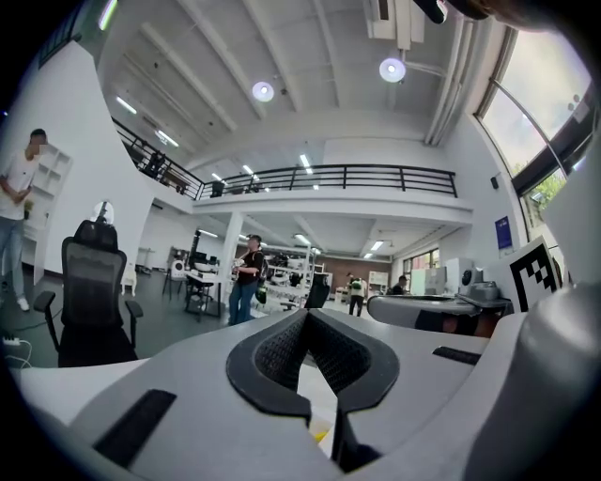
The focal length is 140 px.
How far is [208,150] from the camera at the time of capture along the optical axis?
15.822ft

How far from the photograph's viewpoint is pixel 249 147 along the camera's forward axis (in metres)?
4.149

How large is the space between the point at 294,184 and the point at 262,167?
3751mm

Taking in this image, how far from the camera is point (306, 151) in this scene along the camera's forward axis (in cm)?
520.0

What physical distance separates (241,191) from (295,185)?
1.796m

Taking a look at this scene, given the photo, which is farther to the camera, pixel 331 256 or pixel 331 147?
pixel 331 256

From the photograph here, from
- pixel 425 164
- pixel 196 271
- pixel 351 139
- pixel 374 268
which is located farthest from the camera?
pixel 374 268

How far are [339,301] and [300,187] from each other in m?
5.474

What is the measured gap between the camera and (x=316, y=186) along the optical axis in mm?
3275

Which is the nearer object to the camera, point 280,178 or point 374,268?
point 280,178

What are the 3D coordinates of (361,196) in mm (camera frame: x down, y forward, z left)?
(-788, 2477, -1054)

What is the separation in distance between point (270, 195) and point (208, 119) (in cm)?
449.4

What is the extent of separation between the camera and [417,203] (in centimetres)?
218.5

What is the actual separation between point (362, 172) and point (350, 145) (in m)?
1.076

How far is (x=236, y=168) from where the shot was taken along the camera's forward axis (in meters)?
6.147

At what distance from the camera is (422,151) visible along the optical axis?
2.670m

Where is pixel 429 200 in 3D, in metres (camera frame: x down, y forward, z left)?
(-0.721, 2.093, -2.335)

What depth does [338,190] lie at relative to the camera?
2.623 meters

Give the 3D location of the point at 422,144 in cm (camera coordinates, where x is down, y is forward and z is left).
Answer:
(-255.9, 272.6, -316.7)

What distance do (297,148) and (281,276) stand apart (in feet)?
15.981

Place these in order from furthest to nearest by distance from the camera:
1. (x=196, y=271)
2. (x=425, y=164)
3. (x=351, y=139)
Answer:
1. (x=351, y=139)
2. (x=425, y=164)
3. (x=196, y=271)

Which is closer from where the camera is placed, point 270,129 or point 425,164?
point 425,164

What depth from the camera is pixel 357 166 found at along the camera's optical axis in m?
2.932
